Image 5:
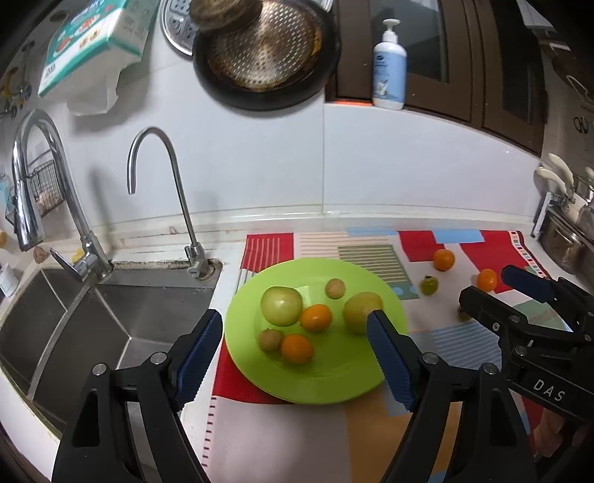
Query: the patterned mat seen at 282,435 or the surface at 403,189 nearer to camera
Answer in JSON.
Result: {"value": "patterned mat seen at 282,435"}
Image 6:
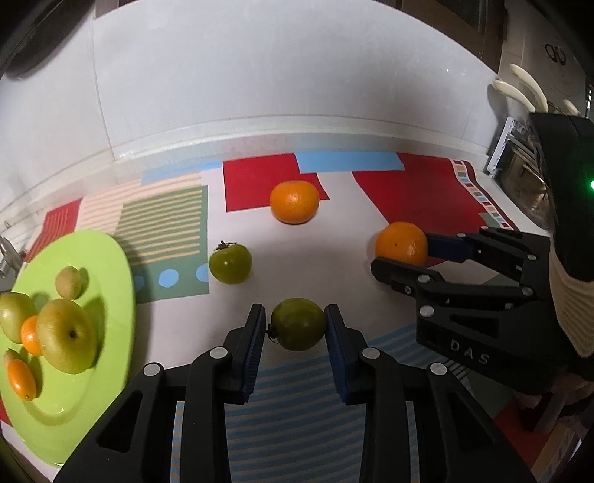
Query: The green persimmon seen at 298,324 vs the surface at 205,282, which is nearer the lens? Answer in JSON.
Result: {"value": "green persimmon seen at 298,324"}
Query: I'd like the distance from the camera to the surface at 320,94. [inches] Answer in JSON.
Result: {"value_in": 9.2}
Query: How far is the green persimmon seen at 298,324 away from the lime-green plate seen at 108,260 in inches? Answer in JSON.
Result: {"value_in": 6.3}
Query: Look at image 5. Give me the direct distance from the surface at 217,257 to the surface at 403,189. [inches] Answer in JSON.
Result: {"value_in": 14.9}
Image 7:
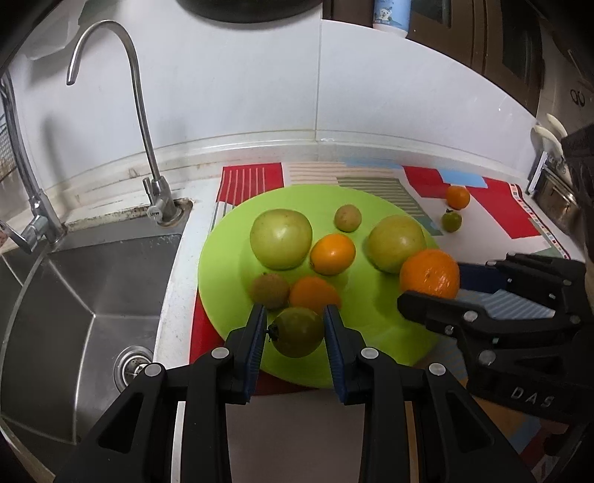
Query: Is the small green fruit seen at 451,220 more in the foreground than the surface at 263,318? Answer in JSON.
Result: {"value": false}
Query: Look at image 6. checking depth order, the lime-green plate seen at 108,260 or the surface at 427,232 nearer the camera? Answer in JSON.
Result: {"value": "lime-green plate seen at 108,260"}
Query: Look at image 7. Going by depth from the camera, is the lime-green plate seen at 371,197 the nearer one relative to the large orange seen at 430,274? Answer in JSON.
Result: {"value": false}
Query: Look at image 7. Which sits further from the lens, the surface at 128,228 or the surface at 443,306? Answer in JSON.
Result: {"value": "surface at 128,228"}
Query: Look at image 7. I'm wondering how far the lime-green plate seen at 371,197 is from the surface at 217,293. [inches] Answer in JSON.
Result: {"value_in": 7.8}
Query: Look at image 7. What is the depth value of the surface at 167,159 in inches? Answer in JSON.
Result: {"value_in": 11.7}
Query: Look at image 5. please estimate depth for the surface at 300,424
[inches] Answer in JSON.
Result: {"value_in": 6.8}
